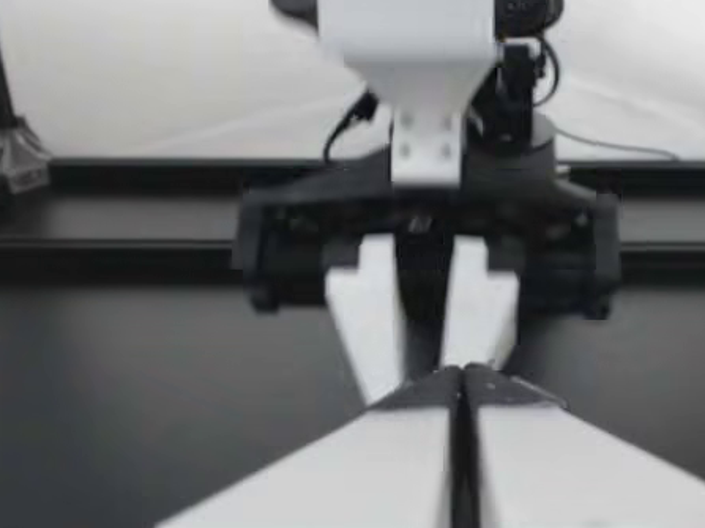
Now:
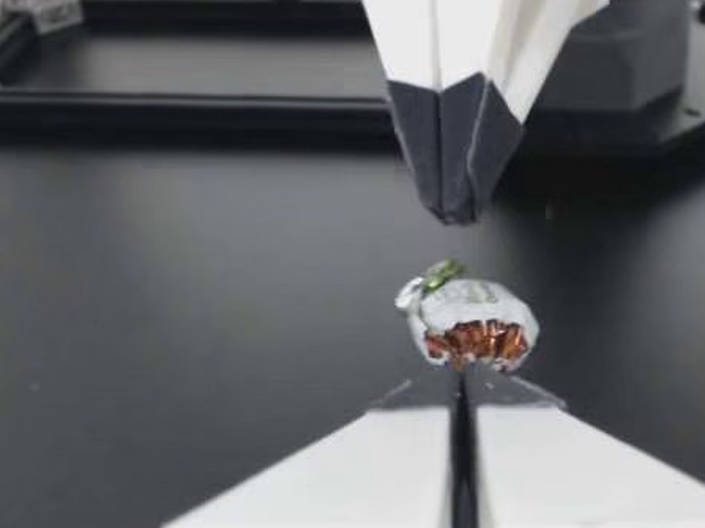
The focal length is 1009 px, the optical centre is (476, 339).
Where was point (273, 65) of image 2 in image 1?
[217, 217]
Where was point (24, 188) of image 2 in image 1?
[6, 317]
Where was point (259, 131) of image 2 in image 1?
[207, 269]
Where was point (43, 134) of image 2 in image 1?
[20, 274]
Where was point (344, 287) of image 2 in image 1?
[281, 387]
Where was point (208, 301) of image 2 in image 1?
[168, 400]
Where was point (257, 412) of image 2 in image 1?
[212, 481]
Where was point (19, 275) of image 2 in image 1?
[6, 384]
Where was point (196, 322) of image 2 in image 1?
[158, 416]
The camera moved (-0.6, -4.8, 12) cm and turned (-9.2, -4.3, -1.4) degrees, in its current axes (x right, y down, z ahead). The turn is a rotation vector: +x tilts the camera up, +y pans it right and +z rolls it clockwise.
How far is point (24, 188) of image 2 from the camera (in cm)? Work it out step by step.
In image 1: (6, 317)
Lens distortion: small
With the camera's turn undone = (6, 317) rotated by (9.2, 4.3, 1.4) degrees = (91, 146)
Disparity in x = 91 - 24 = 67 px
Pixels from centre = 91 - 476 = -385 px
Depth = (focal length * move right - pixels from centre * move ahead) / disparity = (1009 * (-0.6) - (-385) * 12) / 67 = (-605.4 - (-4620)) / 67 = 4014.6 / 67 = 59.9 cm
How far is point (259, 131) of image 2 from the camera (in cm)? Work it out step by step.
In image 1: (207, 269)
Lens distortion: small
With the camera's turn undone = (207, 269) rotated by (9.2, 4.3, 1.4) degrees = (285, 100)
Disparity in y = 100 - 131 = -31 px
Pixels from centre = 100 - 339 = -239 px
Depth = (focal length * move down - pixels from centre * move ahead) / disparity = (1009 * (-4.8) - (-239) * 12) / (-31) = (-4843.2 - (-2868)) / (-31) = -1975.2 / (-31) = 63.7 cm
